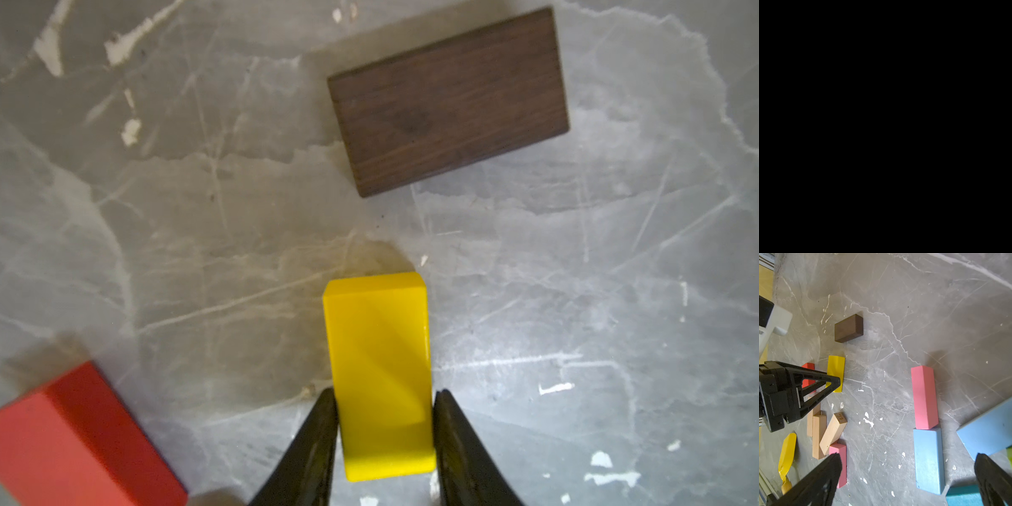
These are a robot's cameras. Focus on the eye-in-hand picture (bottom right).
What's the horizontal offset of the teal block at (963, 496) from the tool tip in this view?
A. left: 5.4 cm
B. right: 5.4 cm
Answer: B.
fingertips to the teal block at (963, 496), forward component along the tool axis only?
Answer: 1.1 cm
